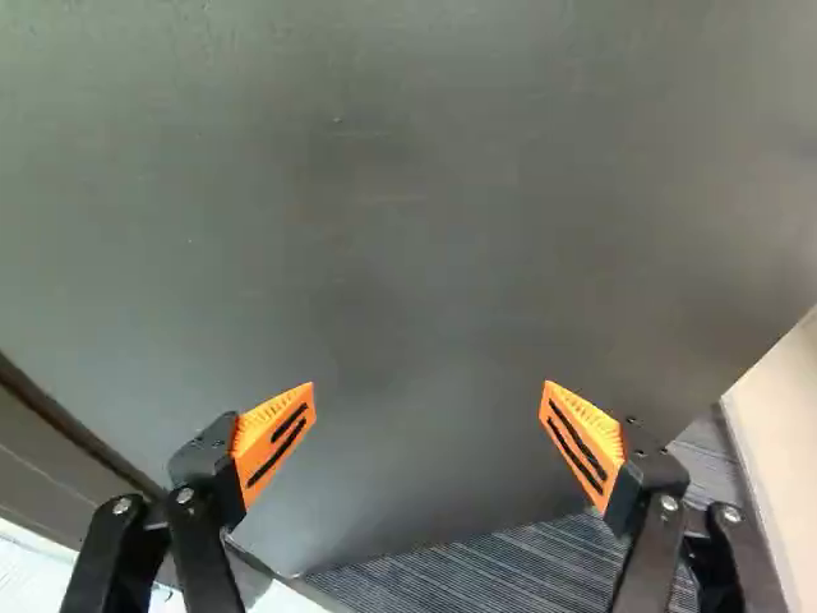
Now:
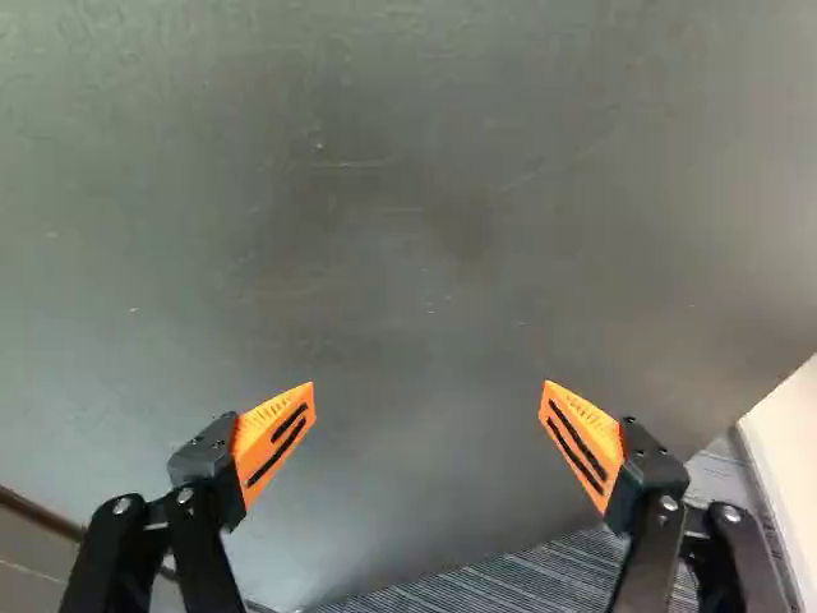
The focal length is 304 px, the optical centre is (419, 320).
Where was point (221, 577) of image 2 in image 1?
on the gripper
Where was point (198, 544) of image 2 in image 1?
on the gripper
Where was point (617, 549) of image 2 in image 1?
[603, 534]
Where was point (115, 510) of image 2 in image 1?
on the gripper
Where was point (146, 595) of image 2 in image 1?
on the gripper
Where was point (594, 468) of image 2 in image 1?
on the gripper
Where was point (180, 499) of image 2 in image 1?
on the gripper
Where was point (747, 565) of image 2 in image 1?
on the gripper
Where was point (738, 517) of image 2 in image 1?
on the gripper
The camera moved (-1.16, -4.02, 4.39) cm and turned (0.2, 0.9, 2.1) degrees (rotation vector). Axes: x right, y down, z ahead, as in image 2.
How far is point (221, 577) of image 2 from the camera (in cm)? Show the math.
In image 1: it moves with the camera, so can't triangulate
Estimated depth ≈ 8.0 cm
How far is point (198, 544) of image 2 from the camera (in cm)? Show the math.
In image 1: it moves with the camera, so can't triangulate
Estimated depth ≈ 8.8 cm
